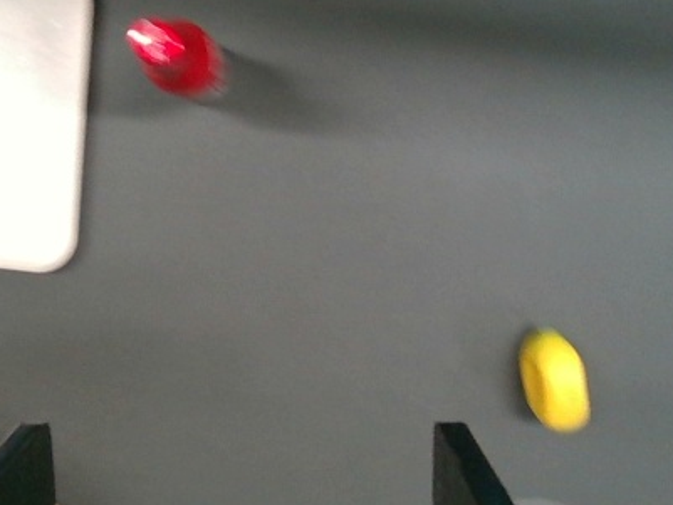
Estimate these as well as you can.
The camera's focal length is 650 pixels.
Prompt: How far does point (648, 249) lie from the point of view of this shot? [cm]
Response: Approx. 60.9 centimetres.

Prompt: How far does point (291, 366) lie from the point of view of this shot? [cm]
Response: Approx. 59.7 centimetres.

Prompt: How far does point (371, 197) lie from the point of view of this shot? [cm]
Response: Approx. 57.7 centimetres.

Prompt: How far does point (465, 287) lie from the point of view of this shot? [cm]
Response: Approx. 59.9 centimetres.

Prompt: How far does point (329, 185) lie from the point of view of this shot? [cm]
Response: Approx. 57.2 centimetres.

